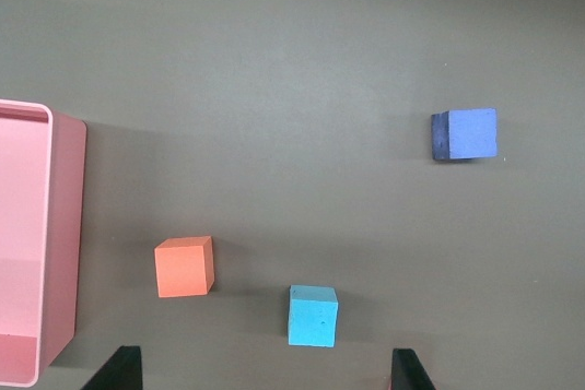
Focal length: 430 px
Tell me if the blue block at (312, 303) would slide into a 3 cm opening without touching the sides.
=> no
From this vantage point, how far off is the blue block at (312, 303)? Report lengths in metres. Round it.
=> 0.53 m
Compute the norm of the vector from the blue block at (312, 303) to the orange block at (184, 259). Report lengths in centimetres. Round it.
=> 17 cm
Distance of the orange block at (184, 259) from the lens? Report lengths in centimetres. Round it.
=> 51 cm
